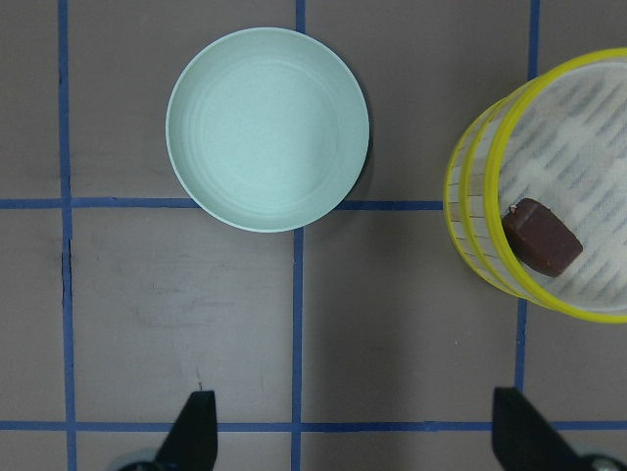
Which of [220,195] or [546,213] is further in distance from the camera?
[220,195]

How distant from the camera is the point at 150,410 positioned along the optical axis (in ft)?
1.59

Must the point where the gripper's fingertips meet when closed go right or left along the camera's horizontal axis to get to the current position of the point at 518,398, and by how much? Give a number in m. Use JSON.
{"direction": "right", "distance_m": 0.048}

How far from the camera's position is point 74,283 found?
47.5cm

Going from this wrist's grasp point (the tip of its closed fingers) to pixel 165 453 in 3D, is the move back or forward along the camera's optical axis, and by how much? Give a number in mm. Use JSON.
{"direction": "back", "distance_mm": 48}

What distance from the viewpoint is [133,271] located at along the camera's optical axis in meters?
0.47

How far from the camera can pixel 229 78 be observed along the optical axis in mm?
461

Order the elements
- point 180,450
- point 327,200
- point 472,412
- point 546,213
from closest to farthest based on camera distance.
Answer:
point 180,450
point 546,213
point 327,200
point 472,412

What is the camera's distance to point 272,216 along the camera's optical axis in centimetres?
46.5

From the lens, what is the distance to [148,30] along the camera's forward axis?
0.46 meters

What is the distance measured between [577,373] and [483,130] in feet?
0.96

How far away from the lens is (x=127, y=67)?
463 millimetres

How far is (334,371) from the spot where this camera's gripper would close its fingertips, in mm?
337

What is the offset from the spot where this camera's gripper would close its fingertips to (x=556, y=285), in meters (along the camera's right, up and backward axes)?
(0.197, 0.014, -0.235)

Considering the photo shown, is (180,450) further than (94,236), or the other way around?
(94,236)

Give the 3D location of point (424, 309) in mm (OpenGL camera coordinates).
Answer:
(114, -80, -484)

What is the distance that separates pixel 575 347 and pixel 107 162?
0.54 m

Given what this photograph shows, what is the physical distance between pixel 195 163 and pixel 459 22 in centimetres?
30.9

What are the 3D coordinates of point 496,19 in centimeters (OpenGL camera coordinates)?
(18.5, 22.3, -46.8)

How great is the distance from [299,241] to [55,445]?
34.2 cm

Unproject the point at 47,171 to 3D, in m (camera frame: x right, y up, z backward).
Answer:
(-0.280, 0.066, -0.468)

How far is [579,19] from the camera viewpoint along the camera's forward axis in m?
0.47

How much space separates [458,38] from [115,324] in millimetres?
467

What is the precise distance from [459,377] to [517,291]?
0.459 ft

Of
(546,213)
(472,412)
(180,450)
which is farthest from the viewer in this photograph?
(472,412)

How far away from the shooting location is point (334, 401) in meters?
0.49
